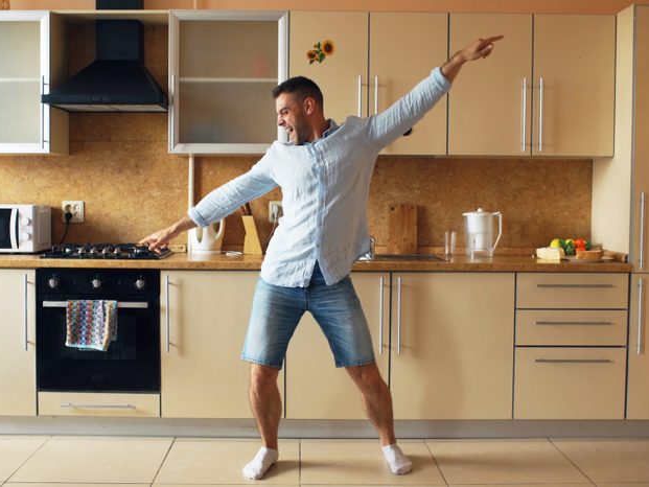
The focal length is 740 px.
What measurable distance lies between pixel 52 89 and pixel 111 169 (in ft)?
1.66

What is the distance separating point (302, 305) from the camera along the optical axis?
8.69 feet

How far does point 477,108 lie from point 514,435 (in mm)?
1452

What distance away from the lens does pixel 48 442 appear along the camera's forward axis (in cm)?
307

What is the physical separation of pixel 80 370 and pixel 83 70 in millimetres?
1369

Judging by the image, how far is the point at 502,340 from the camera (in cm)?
313

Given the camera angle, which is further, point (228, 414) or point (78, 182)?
point (78, 182)

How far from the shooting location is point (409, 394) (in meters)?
3.14

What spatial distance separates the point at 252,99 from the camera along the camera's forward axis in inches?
134

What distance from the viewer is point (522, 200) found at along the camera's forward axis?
3.69 meters

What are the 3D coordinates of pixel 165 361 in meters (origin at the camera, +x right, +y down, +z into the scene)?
(-0.67, 0.50, 3.10)

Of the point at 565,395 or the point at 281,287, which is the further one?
the point at 565,395

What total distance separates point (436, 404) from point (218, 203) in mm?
1285

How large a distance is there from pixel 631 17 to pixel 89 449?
2.91m

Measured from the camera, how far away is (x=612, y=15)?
3.32 m

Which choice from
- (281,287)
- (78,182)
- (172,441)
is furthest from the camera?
(78,182)

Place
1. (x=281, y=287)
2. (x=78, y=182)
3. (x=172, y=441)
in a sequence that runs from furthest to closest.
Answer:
(x=78, y=182) → (x=172, y=441) → (x=281, y=287)

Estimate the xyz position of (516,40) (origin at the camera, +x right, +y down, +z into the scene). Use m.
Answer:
(0.86, -0.91, 3.32)

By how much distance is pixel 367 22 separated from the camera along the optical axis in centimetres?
330

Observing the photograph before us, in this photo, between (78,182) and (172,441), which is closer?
(172,441)

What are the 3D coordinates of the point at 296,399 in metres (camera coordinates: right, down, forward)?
(-0.12, 0.66, 3.12)

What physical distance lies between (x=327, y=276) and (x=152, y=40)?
1.75 meters

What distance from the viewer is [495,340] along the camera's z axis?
3.13 m
